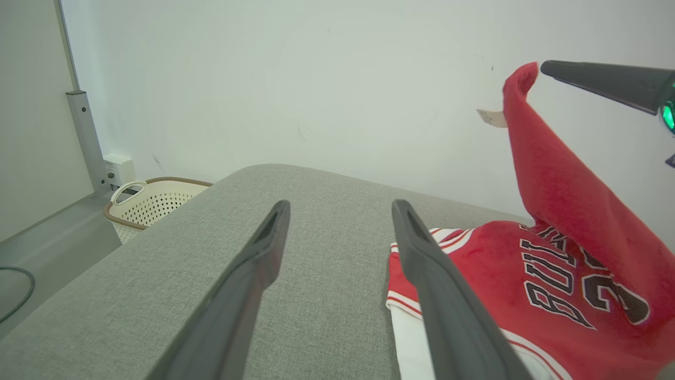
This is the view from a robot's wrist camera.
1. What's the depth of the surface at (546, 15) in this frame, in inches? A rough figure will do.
Roughly 17 inches.
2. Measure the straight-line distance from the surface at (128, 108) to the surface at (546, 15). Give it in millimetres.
approx 1002 millimetres
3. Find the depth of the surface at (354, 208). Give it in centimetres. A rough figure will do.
Depth: 37 centimetres.
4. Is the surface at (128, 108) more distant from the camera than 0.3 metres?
yes
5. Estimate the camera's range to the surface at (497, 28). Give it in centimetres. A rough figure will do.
I'd estimate 47 centimetres.
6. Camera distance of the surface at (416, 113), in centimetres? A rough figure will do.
Its depth is about 56 centimetres.
